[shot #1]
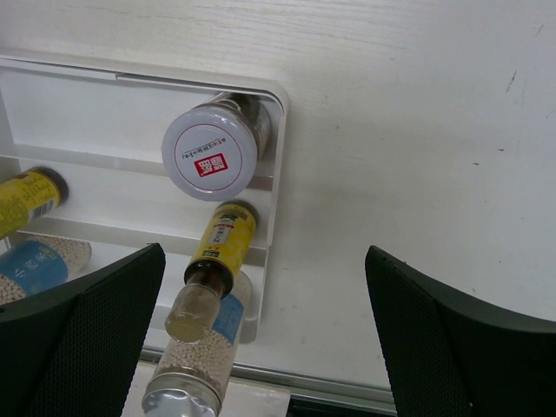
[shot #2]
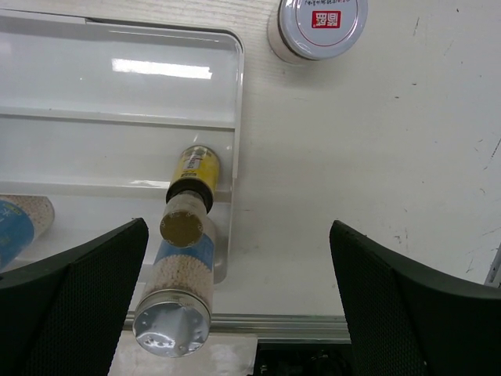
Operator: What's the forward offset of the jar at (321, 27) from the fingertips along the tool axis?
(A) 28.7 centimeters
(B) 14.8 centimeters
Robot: B
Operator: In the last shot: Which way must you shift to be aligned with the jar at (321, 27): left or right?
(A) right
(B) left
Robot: A
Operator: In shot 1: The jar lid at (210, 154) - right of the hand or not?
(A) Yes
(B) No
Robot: B
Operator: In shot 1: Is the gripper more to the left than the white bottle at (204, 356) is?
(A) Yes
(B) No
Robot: B
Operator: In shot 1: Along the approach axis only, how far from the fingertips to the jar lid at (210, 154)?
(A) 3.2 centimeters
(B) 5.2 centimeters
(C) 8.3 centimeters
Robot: C
